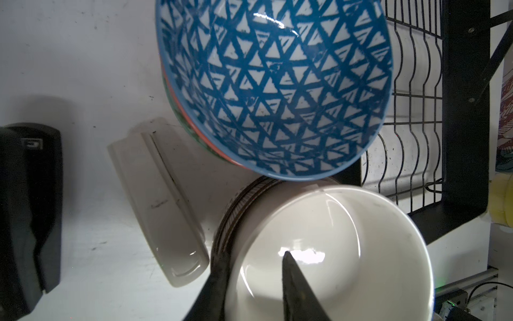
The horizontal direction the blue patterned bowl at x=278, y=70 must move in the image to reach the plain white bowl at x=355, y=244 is right.
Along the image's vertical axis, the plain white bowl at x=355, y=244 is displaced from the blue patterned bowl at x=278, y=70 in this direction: down.
